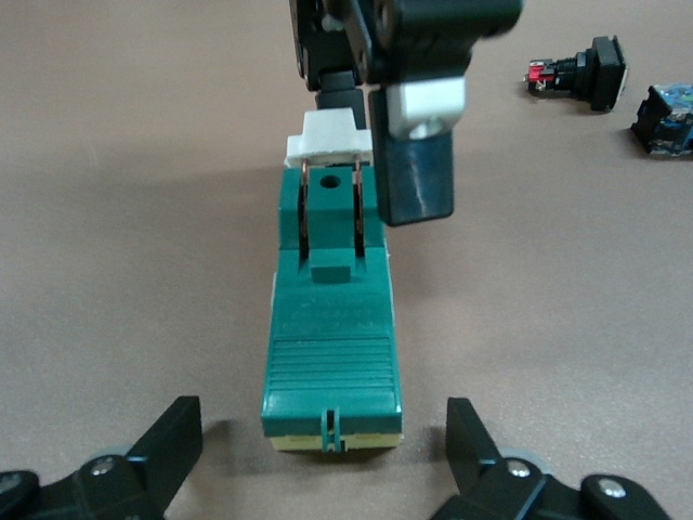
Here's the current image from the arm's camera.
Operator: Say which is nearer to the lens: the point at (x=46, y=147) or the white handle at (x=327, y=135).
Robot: The white handle at (x=327, y=135).
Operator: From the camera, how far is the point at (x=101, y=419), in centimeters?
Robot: Approximately 15.4cm.
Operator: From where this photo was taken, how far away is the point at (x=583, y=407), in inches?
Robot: Approximately 6.1in.
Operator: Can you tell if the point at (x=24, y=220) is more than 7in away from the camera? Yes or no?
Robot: Yes.
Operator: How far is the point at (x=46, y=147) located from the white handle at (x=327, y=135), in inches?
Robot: Approximately 8.4in.
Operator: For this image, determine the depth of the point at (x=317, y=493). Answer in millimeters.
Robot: Approximately 136mm.
